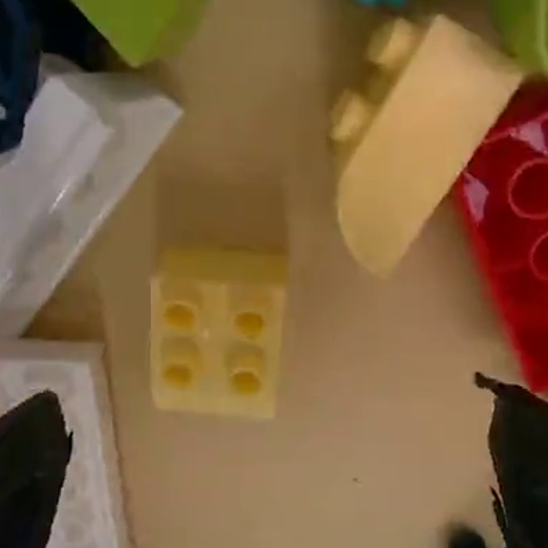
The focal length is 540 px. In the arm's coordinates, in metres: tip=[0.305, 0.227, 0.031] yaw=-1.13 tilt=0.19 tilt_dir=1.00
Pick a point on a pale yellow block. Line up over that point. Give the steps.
Pale yellow block: at (407, 133)
Going straight down, the gripper lands at: (298, 289)
Error right in the picture ≈ 0.022 m
Error up in the picture ≈ 0.047 m
Picture right, in the arm's axes = (cos(yaw), sin(yaw)) = (cos(-1.13), sin(-1.13)) = (0.427, -0.904)
Picture up, in the arm's axes = (-sin(yaw), cos(yaw)) = (0.904, 0.427)
Move = error right × picture right + error up × picture up = 0.022 × (0.427, -0.904) + 0.047 × (0.904, 0.427) = (0.052, 0.000) m
Target = tip + move = (0.305, 0.227) + (0.052, 0.000) = (0.357, 0.227) m
Distance to move = √(0.052² + 0.000²) = 0.052 m
Lined up already (within 0.02 m)? 0.052 ≥ 0.02, so no
